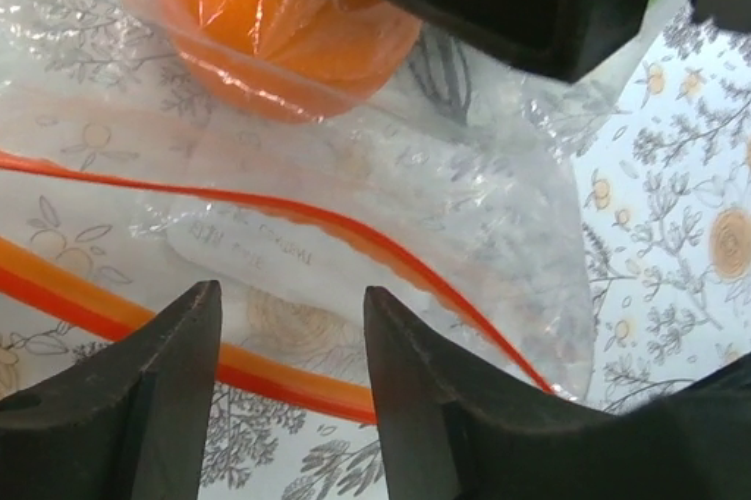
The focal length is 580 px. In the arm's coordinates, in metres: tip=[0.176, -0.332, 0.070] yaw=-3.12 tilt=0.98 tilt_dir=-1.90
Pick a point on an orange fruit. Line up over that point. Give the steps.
Orange fruit: at (264, 21)
Spot straight below the gripper: (225, 286)
Offset right in the image ≈ -0.012 m, ignoring height (the point only appears right of the landing spot because of the viewpoint)
Offset up in the image ≈ 0.067 m
Image right, in the arm's axes = (cos(yaw), sin(yaw)) = (cos(-3.12), sin(-3.12)) = (-1.000, -0.022)
Image up, in the arm's axes = (-sin(yaw), cos(yaw)) = (0.022, -1.000)
Move = offset right × image right + offset up × image up = -0.012 × (-1.000, -0.022) + 0.067 × (0.022, -1.000) = (0.013, -0.067) m
Goal = tip + move = (0.176, -0.332) + (0.013, -0.067) = (0.189, -0.399) m
Length of the move = √(0.013² + (-0.067)²) = 0.068 m
Lined up before moving (within 0.02 m)? 0.068 ≥ 0.02, so no
